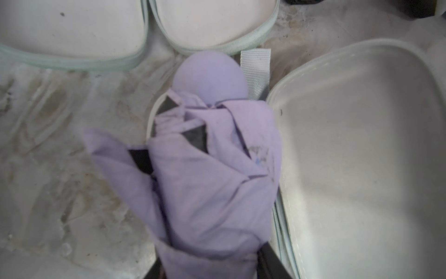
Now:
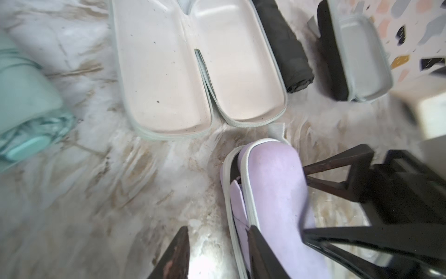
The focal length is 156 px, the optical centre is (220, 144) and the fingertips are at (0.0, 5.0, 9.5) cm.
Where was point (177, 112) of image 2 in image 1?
[94, 31]
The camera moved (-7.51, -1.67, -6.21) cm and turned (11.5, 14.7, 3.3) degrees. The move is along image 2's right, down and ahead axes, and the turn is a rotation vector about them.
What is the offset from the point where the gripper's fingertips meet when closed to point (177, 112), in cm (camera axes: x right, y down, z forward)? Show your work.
Same point in image 1: (94, 31)
Lens distortion: small
With the camera's turn undone = (94, 31) rotated by (-11.5, -14.7, -3.3) degrees = (27, 59)
Parallax in x = 27 - 177 = -150 px
Pixels from centre = 27 - 220 = -193 px
Depth = (focal length * move right - pixels from centre * move ahead) / parallax = (156 * (-7.51) - (-193) * (-6.21)) / (-150) = (-1171.56 - 1198.53) / (-150) = -2370.09 / (-150) = 15.8 cm
Right of the camera ~ -4.3 cm
Down from the camera ~ -3.1 cm
From the fingertips = (right, down, depth) - fingertips = (-4.3, -3.1, 15.8) - (0.0, 5.0, 9.5) = (-4.3, -8.1, 6.3) cm
Between the fingers? no
